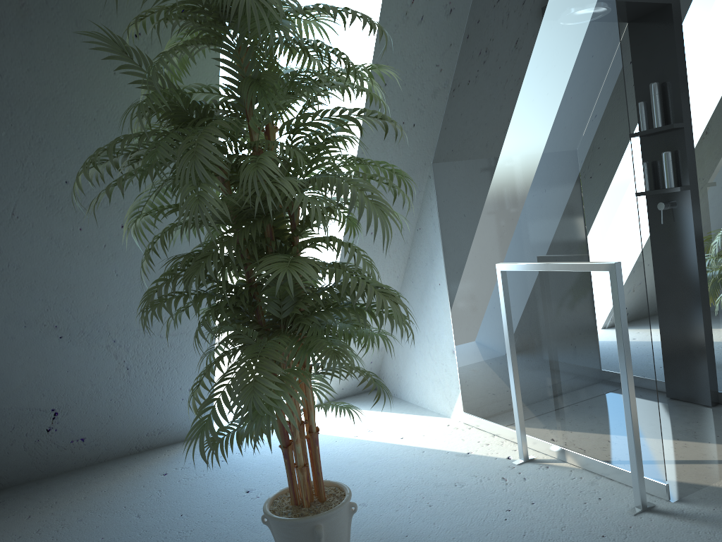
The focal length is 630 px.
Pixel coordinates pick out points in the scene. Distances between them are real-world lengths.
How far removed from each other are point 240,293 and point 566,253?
1.32 metres

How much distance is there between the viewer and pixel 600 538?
2008 mm

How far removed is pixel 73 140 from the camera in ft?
7.67

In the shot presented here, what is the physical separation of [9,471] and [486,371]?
248 centimetres

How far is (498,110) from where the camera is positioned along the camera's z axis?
2674 millimetres

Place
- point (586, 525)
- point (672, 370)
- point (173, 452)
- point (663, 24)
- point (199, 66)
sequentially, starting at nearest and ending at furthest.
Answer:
point (586, 525), point (199, 66), point (663, 24), point (672, 370), point (173, 452)

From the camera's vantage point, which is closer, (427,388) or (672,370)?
(672,370)

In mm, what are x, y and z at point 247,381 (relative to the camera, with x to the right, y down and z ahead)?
(-279, 270, 1531)

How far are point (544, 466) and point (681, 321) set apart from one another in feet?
3.67

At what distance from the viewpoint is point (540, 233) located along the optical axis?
2558 millimetres

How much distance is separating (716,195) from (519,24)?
4.20 ft

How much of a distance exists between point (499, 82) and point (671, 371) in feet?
5.75

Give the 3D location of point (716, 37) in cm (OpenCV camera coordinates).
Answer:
(159, -105, 280)

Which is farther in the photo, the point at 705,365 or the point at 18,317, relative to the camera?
the point at 705,365

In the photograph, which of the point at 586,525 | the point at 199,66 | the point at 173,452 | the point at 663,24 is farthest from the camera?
the point at 173,452

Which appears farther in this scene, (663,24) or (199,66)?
(663,24)

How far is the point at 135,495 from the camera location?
2.92 metres

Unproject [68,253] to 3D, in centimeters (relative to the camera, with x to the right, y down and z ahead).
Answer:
(-122, -7, 261)

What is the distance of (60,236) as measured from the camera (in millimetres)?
2548

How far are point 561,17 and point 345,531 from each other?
76.3 inches

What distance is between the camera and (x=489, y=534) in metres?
2.13

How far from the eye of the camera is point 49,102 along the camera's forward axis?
2222 mm

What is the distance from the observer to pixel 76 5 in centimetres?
208
